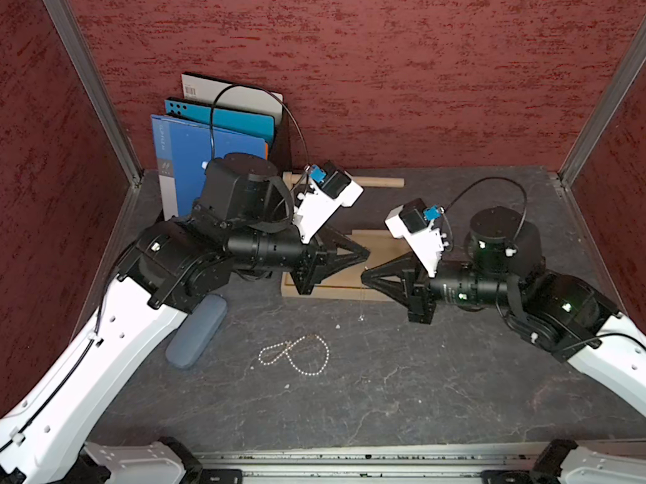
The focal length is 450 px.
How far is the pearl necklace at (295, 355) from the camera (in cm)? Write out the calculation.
Real size: about 14.5 cm
Opposite edges: (259, 355), (331, 355)
Apparent size = 331 - 259 = 72 px
Depth = focal length * real size / apparent size = 450 * 14.5 / 72 = 90.6 cm
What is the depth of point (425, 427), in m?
0.831
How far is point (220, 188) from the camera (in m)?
0.442
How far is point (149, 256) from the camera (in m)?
0.427
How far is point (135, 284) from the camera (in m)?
0.418
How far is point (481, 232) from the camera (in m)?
0.496
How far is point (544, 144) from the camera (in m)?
1.198
